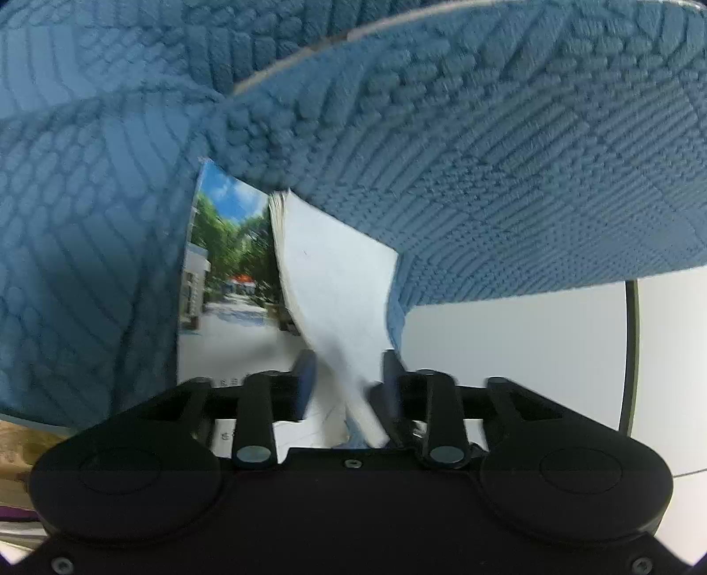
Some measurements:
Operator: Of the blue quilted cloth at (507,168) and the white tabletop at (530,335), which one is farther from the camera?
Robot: Farther: the white tabletop
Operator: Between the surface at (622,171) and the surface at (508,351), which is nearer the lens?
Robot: Pretty sure it's the surface at (622,171).
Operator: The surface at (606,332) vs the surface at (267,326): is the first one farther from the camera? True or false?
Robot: True.
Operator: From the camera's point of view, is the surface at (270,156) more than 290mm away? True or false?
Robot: False.
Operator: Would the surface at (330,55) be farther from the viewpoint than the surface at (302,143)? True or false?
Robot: False.
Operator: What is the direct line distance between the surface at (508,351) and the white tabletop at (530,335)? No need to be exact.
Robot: Roughly 43mm.
